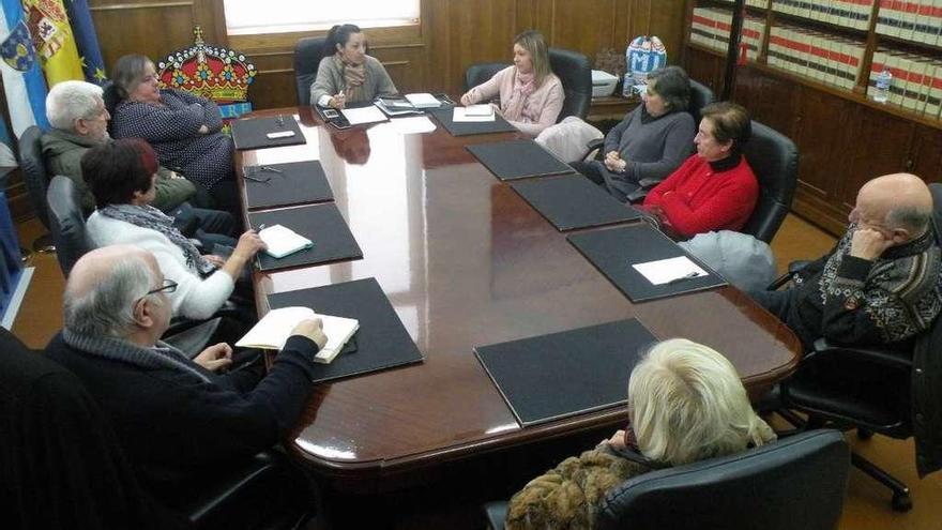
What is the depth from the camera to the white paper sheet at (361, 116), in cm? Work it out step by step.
Edges: (344, 118), (383, 113)
Real size parallel to the image plane ~ 18.9 cm
Size in the image = sqrt((383 - 344)**2 + (118 - 113)**2) = 39 px
Focal length ~ 750 px
Depth = focal length * real size / size in the image = 750 * 18.9 / 39 = 363.5 cm
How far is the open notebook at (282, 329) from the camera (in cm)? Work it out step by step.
Edges: (234, 344), (359, 323)
Real size parallel to the image plane ~ 29.0 cm
Size in the image = sqrt((359 - 234)**2 + (344 - 323)**2) = 127 px
Depth = focal length * real size / size in the image = 750 * 29.0 / 127 = 171.3 cm
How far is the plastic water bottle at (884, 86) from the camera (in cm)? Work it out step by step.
Edges: (885, 68), (878, 102)
Real size parallel to the image plane ~ 17.1 cm
Size in the image = sqrt((885 - 878)**2 + (102 - 68)**2) = 35 px
Depth = focal length * real size / size in the image = 750 * 17.1 / 35 = 366.4 cm
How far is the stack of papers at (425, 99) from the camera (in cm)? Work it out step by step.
Edges: (408, 102), (440, 100)
Real size parallel to the image plane ~ 16.6 cm
Size in the image = sqrt((440 - 408)**2 + (102 - 100)**2) = 32 px
Depth = focal length * real size / size in the image = 750 * 16.6 / 32 = 389.1 cm
